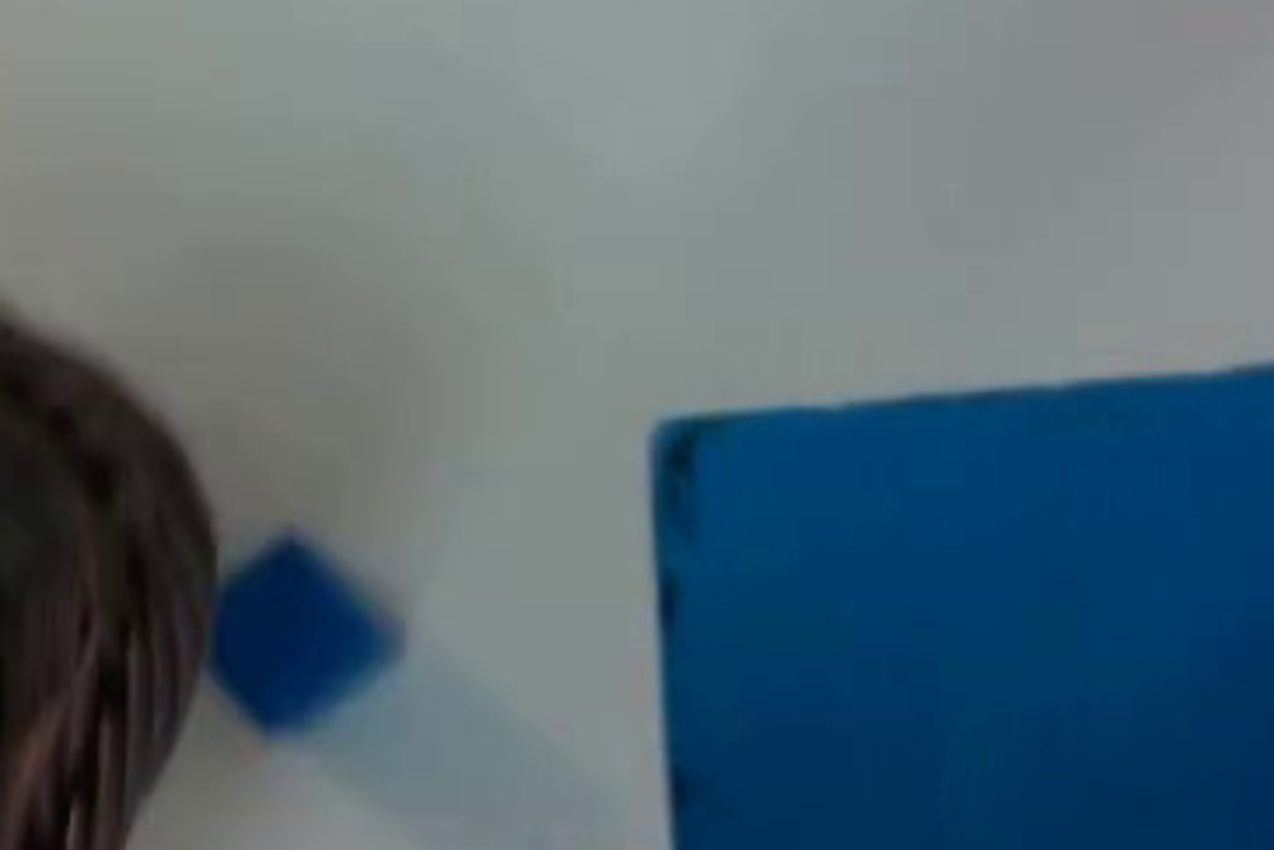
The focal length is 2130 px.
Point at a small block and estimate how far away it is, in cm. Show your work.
Position in the image: (295, 631)
Opposite edges: (238, 567), (343, 698)
Apparent size = sqrt((343 - 238)^2 + (698 - 567)^2) = 168 px
True size ≈ 3.3 cm
Depth = focal length * true size / apparent size = 2130 * 3.3 / 168 = 41.8 cm
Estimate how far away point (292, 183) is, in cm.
45.2
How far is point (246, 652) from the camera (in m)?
0.415
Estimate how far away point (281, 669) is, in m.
0.413
